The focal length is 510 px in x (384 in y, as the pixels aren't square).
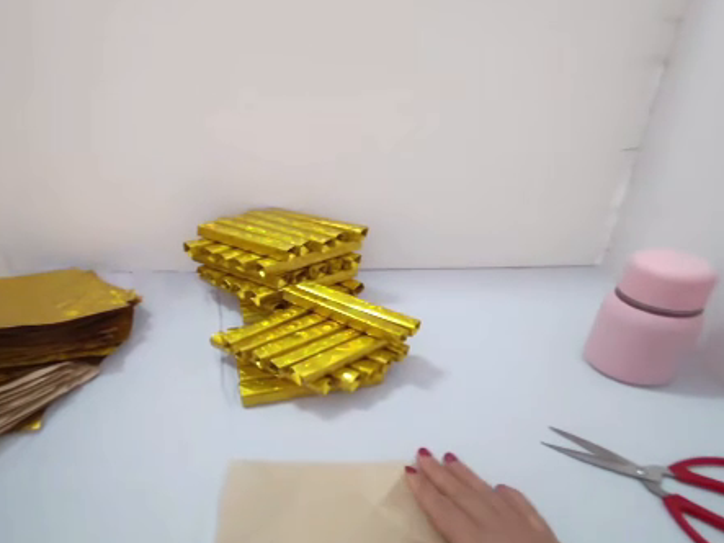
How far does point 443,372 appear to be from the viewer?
543 mm

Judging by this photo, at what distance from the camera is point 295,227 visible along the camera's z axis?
57.0 cm

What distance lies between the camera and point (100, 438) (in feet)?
1.383

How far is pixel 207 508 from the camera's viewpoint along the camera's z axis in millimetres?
380

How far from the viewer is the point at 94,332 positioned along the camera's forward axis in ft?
1.663

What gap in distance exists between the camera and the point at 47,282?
1.812 feet

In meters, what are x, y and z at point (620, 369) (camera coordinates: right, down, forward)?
(0.240, 0.119, 0.538)

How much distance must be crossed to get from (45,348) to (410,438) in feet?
1.148

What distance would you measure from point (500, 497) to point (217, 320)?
35.0cm

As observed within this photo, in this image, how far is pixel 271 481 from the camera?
38.8cm

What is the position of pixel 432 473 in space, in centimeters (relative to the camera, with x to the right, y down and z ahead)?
(4.6, 18.4, 39.3)

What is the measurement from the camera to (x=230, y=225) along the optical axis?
1.887 ft

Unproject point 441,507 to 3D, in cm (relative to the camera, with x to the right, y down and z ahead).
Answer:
(4.8, 19.7, 36.6)

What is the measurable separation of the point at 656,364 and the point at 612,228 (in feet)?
0.985

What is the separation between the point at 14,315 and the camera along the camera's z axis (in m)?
0.466
